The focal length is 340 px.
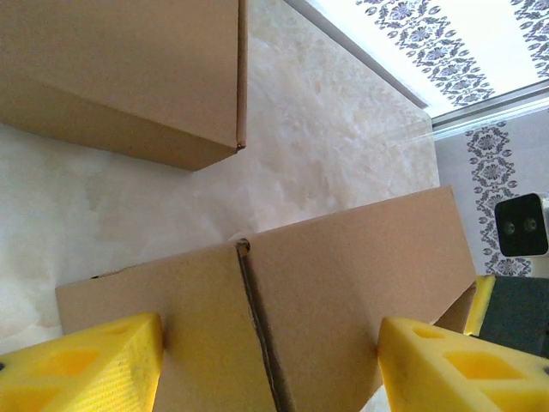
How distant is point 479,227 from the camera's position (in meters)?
0.64

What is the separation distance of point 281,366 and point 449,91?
0.67m

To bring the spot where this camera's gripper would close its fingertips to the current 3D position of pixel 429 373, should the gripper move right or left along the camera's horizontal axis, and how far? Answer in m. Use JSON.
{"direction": "right", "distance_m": 0.031}

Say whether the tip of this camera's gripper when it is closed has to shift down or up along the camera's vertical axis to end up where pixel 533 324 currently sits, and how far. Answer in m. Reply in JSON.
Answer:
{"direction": "down", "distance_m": 0.024}

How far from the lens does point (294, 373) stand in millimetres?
74

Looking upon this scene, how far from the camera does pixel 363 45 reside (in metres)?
0.47

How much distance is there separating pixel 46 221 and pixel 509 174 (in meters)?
0.72

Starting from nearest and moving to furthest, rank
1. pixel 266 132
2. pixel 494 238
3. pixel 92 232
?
pixel 92 232
pixel 266 132
pixel 494 238

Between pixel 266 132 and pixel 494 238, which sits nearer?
pixel 266 132

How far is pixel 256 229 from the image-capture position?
0.28 m

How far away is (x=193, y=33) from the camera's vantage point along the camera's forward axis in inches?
7.84

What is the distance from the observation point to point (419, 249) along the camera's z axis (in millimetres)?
134

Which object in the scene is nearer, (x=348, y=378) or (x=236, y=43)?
(x=348, y=378)

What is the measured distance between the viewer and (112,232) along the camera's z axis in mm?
197

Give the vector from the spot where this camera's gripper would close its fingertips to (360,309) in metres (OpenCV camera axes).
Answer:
(0.025, -0.006, 0.002)

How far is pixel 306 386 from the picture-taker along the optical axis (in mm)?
75

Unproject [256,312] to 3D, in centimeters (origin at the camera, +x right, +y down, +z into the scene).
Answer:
(-0.3, 2.3, 7.4)

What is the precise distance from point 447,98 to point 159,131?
2.008 ft

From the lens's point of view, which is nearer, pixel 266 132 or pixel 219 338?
pixel 219 338

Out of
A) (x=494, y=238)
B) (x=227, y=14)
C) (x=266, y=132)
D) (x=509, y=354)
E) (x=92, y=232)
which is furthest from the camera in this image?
(x=494, y=238)

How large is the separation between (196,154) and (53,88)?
0.09 metres

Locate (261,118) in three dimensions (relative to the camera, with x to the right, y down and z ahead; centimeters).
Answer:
(-0.7, -8.2, 30.4)

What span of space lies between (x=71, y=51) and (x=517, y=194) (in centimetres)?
70.7

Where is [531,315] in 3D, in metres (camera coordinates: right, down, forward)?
(0.134, 0.054, 0.170)

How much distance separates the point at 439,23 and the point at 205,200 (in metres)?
0.41

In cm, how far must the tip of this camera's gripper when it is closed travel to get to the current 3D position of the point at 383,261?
4.5

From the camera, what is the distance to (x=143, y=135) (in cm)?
18.5
